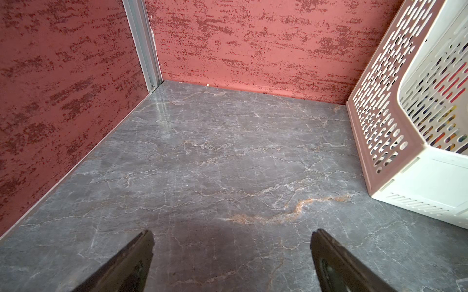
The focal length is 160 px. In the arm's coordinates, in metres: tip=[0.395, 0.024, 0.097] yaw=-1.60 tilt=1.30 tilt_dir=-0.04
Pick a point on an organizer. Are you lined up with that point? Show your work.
Organizer: pixel (392, 136)
Going straight down, the gripper lands at: (225, 276)
Gap right in the picture: about 0.209 m
Gap up in the picture: about 0.128 m
Picture right, in the arm's axes = (cos(yaw), sin(yaw)) = (cos(-1.60), sin(-1.60)) = (-0.029, -1.000)
Picture up, in the arm's axes = (-sin(yaw), cos(yaw)) = (1.000, -0.029)
Move = gap right * picture right + gap up * picture up = 0.209 * (-0.029, -1.000) + 0.128 * (1.000, -0.029) = (0.122, -0.213) m
Goal = tip + move = (0.395, 0.024) + (0.122, -0.213) = (0.517, -0.189) m
Distance to move = sqrt(0.122^2 + (-0.213)^2) = 0.245 m
Lined up (within 0.02 m)? 0.245 >= 0.02, so no
